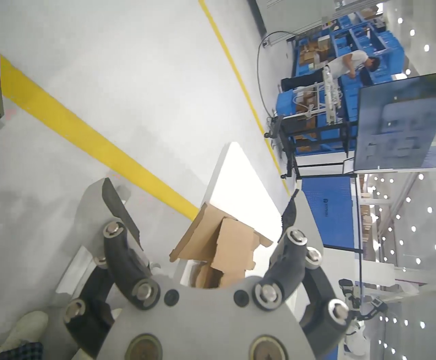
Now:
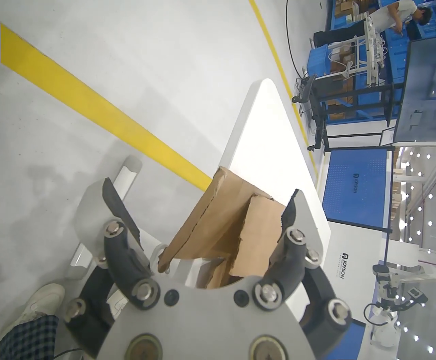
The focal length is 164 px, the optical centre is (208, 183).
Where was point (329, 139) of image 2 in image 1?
[299, 169]
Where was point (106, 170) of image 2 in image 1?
hidden
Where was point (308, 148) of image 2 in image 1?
[281, 176]
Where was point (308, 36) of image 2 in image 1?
[276, 82]
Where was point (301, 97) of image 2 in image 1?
[271, 133]
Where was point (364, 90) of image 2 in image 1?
[324, 127]
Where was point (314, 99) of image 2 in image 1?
[283, 134]
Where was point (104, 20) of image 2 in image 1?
[105, 70]
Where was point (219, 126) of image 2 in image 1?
[201, 159]
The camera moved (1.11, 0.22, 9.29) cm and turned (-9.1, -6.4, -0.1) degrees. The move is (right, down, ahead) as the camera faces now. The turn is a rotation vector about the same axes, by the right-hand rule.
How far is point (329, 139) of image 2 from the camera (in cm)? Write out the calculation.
Match in image 1: (299, 169)
Lens distortion: too large to triangulate
Estimated depth ≈ 325.3 cm
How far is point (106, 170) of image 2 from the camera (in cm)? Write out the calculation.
Match in image 1: hidden, so can't triangulate
Estimated depth ≈ 63.3 cm
